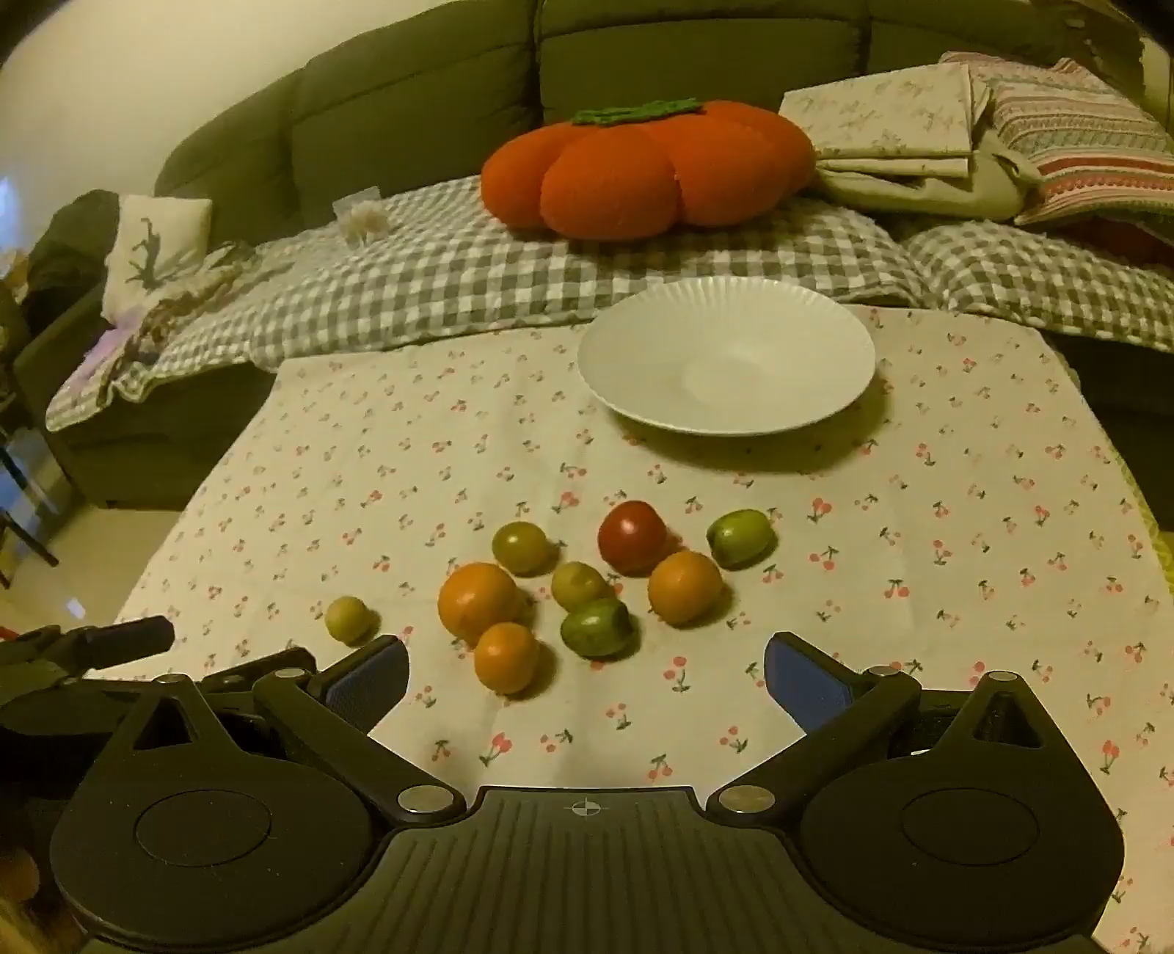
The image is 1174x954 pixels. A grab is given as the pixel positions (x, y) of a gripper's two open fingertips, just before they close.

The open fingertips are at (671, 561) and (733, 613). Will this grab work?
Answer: Yes

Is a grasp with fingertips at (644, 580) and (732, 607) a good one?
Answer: Yes

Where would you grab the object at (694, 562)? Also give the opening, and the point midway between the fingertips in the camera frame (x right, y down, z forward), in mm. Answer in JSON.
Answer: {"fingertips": [[610, 588], [765, 604]], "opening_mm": 80, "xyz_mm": [49, 44, 270]}

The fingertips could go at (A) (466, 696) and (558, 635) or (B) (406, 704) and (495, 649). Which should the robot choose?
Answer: A

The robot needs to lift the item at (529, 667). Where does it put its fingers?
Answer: [[467, 698], [559, 638]]

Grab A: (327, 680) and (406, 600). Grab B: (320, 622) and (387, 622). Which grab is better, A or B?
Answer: B

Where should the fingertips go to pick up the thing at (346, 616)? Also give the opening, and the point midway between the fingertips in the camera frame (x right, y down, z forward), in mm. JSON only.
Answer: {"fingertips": [[324, 652], [380, 596]], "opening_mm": 50, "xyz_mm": [-141, 69, 299]}

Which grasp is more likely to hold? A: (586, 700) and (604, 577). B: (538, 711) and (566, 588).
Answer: A

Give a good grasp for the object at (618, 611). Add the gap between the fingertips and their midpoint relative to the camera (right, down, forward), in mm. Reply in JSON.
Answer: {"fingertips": [[597, 683], [598, 591]], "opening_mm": 52, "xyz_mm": [4, 63, 267]}

